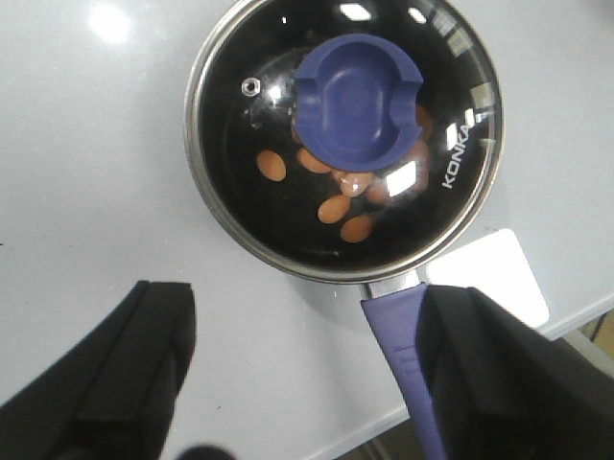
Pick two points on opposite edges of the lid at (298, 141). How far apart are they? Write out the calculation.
Actual size ≈ 17.4 cm
Edges: (186, 141), (501, 141)
Size in the image = 501 - 186 = 315 px
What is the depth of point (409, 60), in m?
0.209
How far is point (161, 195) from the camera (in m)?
0.339
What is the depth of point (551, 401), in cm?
7.4
